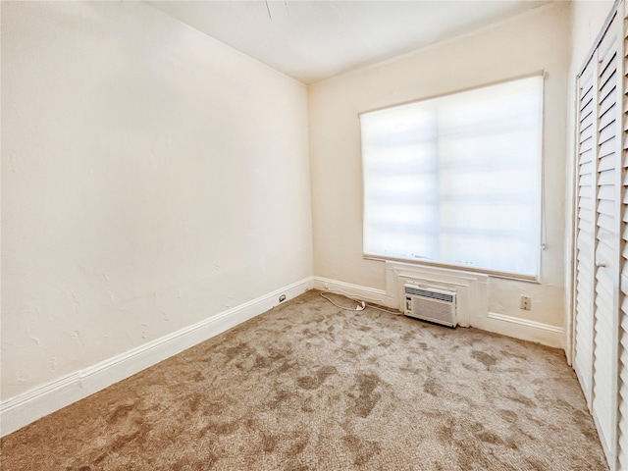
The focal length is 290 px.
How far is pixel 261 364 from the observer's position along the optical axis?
83.7 inches

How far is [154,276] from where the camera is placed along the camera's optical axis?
7.11 feet

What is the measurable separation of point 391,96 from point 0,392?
3591 mm

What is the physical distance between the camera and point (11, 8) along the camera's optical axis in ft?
4.97

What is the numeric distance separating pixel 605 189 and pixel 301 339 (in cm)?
214

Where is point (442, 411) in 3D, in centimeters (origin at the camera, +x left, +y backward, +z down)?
(-71, -161, 98)

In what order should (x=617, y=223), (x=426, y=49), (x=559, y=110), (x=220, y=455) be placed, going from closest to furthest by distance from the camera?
(x=617, y=223), (x=220, y=455), (x=559, y=110), (x=426, y=49)

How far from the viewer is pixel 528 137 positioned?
88.4 inches

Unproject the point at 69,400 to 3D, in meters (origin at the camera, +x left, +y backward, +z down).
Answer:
(1.49, -1.76, 1.00)

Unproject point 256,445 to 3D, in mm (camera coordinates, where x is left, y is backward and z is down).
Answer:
(280, -1414, 1028)

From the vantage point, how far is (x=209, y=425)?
61.5 inches

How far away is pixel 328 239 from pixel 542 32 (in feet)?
8.55

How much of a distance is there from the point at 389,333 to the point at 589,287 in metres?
1.41

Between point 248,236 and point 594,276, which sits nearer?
point 594,276

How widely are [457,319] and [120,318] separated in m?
2.71

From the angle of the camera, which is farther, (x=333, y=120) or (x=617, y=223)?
(x=333, y=120)

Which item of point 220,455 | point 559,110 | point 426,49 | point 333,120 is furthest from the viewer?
point 333,120

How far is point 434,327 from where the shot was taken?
8.64ft

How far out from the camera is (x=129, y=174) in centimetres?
200

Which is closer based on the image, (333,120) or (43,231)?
(43,231)

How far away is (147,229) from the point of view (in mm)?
2111

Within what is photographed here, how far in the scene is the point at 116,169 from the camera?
194 cm

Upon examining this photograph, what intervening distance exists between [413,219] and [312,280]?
4.96 ft
